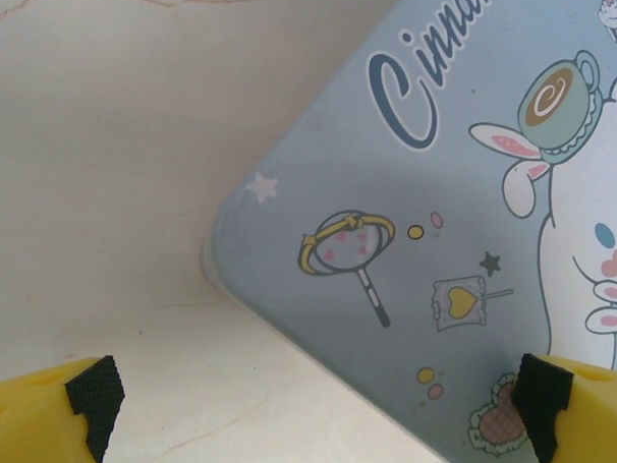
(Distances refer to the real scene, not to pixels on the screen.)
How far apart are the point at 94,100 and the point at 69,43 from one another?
22 mm

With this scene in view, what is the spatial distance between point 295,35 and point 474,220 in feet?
0.384

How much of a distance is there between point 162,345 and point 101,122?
8.1 centimetres

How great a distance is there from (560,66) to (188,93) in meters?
0.125

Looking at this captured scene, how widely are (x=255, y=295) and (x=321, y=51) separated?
129 mm

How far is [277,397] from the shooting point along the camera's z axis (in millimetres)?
148

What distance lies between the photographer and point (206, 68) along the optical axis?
0.154 m

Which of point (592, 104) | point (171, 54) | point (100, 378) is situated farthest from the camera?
point (171, 54)

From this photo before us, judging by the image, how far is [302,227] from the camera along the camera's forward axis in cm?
8.4

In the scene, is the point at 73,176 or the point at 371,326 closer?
the point at 371,326

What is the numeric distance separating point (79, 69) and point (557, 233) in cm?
16.3

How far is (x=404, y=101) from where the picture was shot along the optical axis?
3.73 inches

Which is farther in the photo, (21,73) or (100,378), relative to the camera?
(21,73)

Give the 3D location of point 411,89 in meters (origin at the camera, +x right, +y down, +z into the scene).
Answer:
(0.025, -0.034, 0.096)

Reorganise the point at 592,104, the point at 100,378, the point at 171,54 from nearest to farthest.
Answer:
the point at 100,378 → the point at 592,104 → the point at 171,54

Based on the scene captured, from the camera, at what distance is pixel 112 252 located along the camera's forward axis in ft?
0.448

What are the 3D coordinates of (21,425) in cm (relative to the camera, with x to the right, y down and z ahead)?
(-4.7, 3.2, 6.6)

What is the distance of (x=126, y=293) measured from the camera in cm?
13.7

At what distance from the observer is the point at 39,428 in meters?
0.070

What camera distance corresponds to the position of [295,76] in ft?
0.544

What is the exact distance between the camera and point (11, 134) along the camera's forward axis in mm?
131

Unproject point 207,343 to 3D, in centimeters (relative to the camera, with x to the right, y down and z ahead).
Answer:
(-3.6, 4.0, 14.3)
